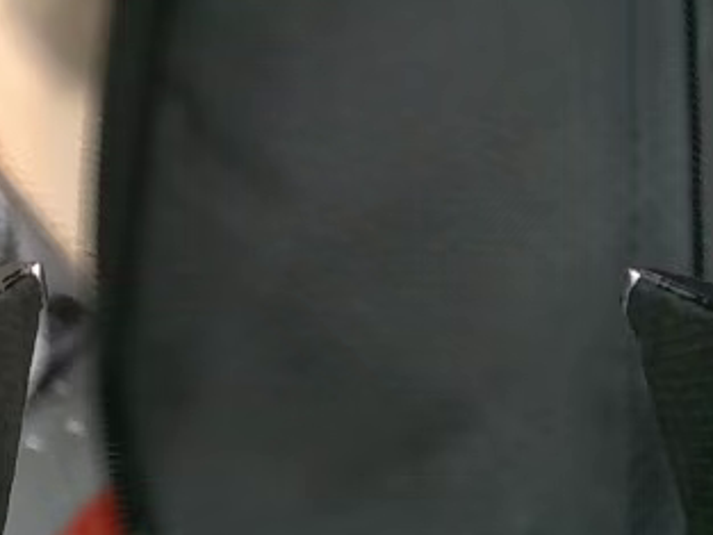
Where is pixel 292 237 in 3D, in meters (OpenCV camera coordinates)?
(-0.012, -0.005, 0.159)

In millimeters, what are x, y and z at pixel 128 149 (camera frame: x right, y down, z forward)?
(-44, -23, 167)

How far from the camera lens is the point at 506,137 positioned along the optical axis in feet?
0.528

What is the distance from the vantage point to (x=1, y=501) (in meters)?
0.090

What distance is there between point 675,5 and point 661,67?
0.047ft

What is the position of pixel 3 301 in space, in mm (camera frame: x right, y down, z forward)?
(-37, 4, 90)

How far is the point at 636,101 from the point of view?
0.164 m

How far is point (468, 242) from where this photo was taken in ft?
0.512

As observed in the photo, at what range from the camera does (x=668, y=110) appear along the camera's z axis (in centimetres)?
16.3

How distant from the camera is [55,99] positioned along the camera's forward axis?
176 millimetres

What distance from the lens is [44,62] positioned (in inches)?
7.05

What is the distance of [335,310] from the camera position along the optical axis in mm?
154

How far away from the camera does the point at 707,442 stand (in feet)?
0.306
